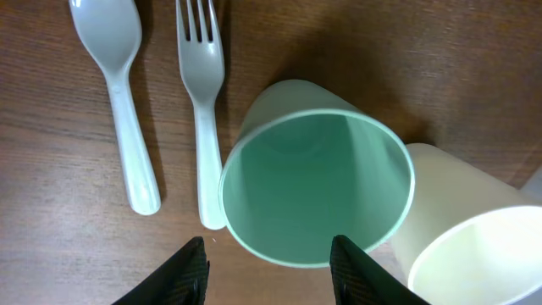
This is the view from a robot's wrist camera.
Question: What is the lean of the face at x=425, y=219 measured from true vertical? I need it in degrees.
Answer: 6

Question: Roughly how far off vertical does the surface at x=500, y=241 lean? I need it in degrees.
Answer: 10

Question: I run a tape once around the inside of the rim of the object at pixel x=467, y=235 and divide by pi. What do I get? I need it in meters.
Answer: 0.069

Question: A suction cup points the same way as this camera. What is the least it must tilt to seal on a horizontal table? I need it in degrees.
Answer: 28

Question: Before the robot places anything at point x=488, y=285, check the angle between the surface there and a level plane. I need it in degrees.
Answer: 64

